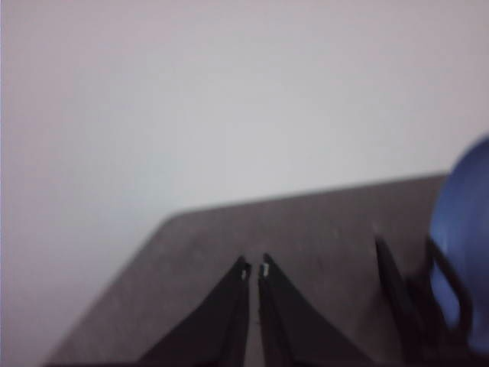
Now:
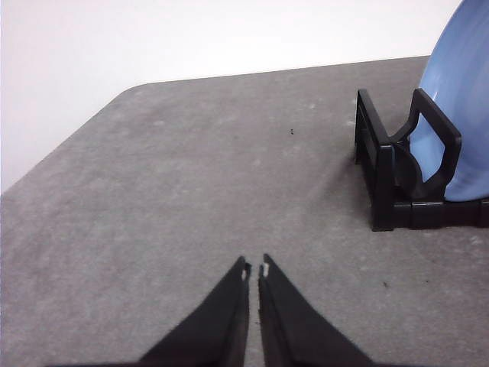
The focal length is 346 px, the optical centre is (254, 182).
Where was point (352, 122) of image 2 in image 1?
[374, 252]
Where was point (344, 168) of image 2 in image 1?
[374, 304]
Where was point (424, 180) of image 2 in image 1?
[447, 325]
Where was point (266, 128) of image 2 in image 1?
[295, 260]
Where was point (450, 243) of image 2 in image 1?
out of view
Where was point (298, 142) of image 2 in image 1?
[326, 275]
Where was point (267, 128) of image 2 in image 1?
[297, 259]
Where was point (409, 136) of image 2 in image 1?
[428, 272]
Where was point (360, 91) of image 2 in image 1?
[377, 237]
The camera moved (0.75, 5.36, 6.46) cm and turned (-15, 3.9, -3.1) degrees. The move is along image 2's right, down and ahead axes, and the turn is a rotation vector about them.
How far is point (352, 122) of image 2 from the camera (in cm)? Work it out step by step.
Same point in image 1: (374, 252)
Lens distortion: small
Corrected for the turn = (374, 252) rotated by (15, -3.9, 3.1) degrees = (345, 165)
Shift in y = 165 - 122 = 43 px
Pixels from centre = 165 - 182 = -17 px
Depth = (focal length * move down - pixels from centre * move ahead) / shift = (346 * 5.36 - (-17) * 6.46) / 43 = (1854.56 - (-109.82)) / 43 = 1964.38 / 43 = 45.7 cm
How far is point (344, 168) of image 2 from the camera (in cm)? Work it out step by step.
Same point in image 1: (374, 304)
Lens distortion: small
Corrected for the turn = (374, 304) rotated by (15, -3.9, 3.1) degrees = (338, 213)
Shift in y = 213 - 168 = 45 px
Pixels from centre = 213 - 182 = 31 px
Depth = (focal length * move down - pixels from centre * move ahead) / shift = (346 * 5.36 - 31 * 6.46) / 45 = (1854.56 - 200.26) / 45 = 1654.3 / 45 = 36.8 cm
